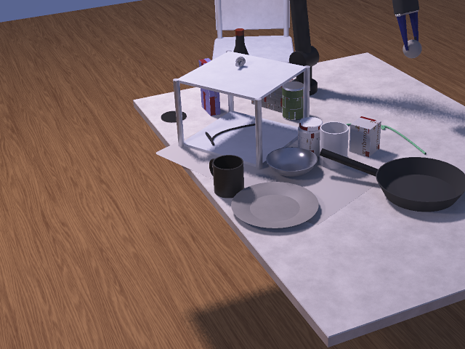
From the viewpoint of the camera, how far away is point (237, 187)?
1973mm

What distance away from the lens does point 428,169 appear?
204.1 centimetres

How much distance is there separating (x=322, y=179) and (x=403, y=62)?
3.193 metres

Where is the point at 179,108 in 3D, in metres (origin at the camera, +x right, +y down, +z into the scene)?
(-0.158, -0.197, 2.196)

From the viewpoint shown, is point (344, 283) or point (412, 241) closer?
point (344, 283)

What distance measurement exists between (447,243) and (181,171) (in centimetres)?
218.3

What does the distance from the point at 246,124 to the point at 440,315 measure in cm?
108.4

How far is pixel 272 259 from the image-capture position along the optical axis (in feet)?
5.681

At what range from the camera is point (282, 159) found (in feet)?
7.009

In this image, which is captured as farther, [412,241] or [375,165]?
[375,165]

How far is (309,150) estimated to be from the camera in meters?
2.139

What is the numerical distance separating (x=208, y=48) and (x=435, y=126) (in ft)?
10.807

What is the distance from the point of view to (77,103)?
181.53 inches

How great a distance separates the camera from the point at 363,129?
212.4 centimetres

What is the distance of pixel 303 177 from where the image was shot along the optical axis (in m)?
2.067

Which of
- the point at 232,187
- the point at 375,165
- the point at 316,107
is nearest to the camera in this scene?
the point at 232,187

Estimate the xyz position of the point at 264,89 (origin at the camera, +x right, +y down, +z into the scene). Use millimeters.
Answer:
(91, -239, 2068)
